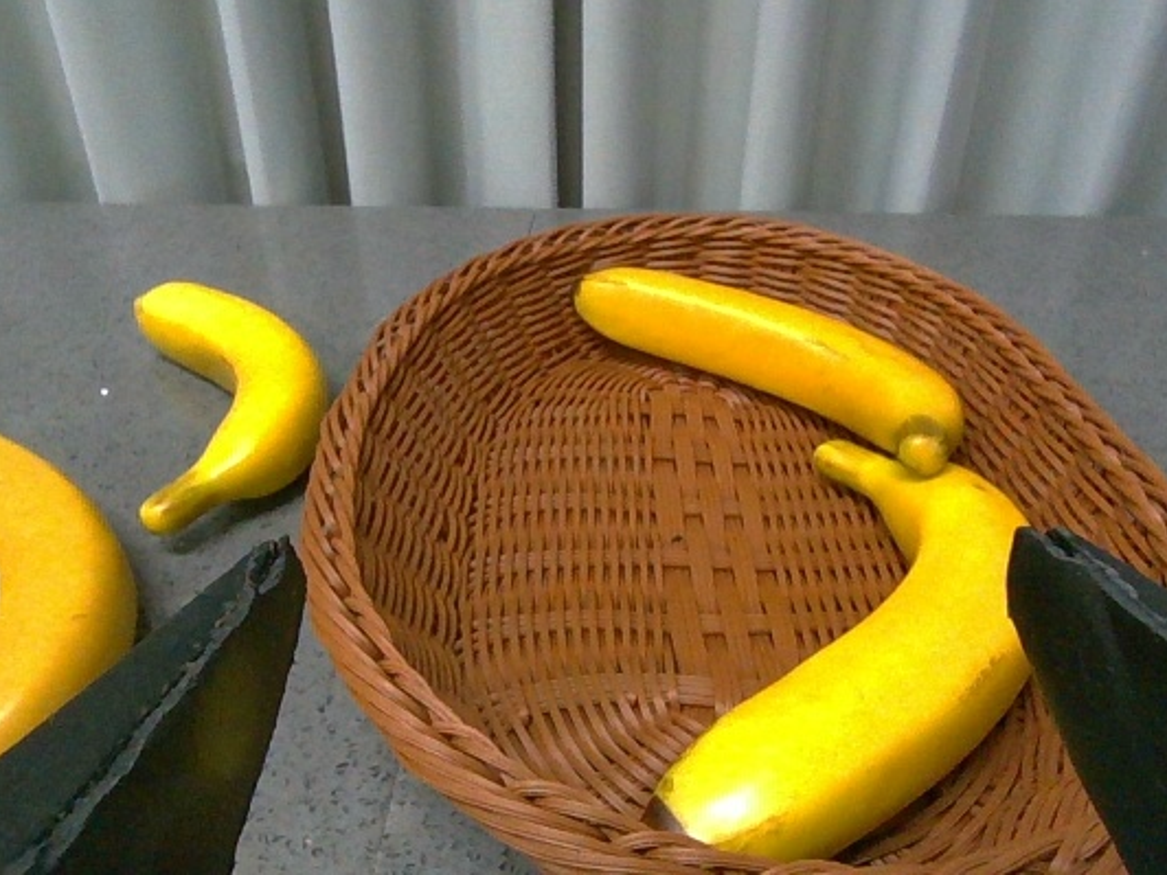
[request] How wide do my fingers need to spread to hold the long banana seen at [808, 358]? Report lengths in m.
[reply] 0.038
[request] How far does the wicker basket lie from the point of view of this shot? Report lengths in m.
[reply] 0.319
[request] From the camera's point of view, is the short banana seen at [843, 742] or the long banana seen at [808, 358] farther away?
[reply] long banana
